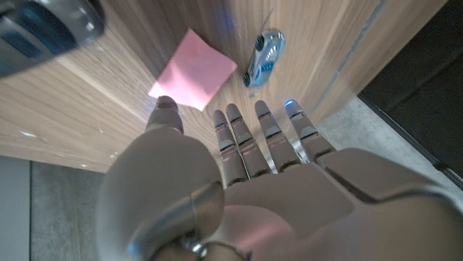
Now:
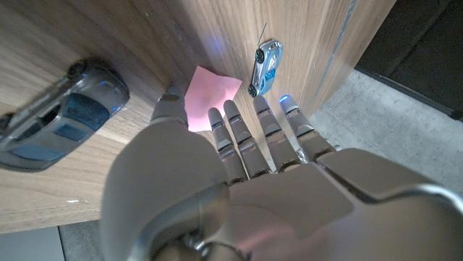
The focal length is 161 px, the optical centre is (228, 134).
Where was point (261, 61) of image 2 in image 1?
[260, 49]
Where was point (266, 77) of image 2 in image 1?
[262, 68]
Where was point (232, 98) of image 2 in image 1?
[225, 80]
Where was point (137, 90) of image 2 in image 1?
[117, 32]
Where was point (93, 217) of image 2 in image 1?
[52, 160]
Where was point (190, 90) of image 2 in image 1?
[179, 54]
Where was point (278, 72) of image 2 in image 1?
[278, 70]
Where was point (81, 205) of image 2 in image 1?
[38, 142]
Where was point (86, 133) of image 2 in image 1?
[42, 52]
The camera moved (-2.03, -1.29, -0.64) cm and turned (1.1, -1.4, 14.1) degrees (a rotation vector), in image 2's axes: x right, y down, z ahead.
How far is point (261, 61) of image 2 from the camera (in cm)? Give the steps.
Match in image 1: (260, 49)
Lens distortion: small, but non-square pixels can throw off triangulation
Depth by eye ~ 18.9 cm
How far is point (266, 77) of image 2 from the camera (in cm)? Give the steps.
Match in image 1: (262, 68)
Lens distortion: small, but non-square pixels can throw off triangulation
Depth by eye ~ 20.6 cm
